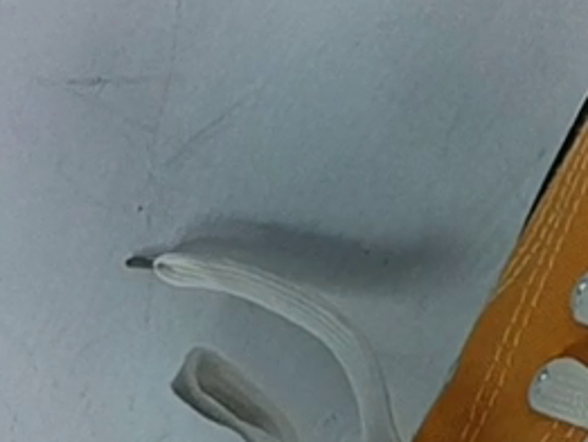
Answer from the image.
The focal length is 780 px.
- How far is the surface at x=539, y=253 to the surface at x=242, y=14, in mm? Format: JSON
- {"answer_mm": 137}
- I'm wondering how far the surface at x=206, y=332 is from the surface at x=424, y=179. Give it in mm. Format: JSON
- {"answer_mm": 86}
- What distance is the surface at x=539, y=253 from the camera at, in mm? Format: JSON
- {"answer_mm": 136}
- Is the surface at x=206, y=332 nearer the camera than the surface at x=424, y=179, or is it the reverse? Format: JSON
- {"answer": "surface at x=424, y=179"}
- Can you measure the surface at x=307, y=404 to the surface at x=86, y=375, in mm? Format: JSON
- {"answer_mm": 100}
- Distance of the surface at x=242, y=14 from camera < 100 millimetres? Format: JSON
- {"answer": false}
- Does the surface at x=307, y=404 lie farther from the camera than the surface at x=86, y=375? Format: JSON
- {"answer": false}
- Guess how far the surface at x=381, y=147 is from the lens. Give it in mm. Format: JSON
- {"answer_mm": 203}
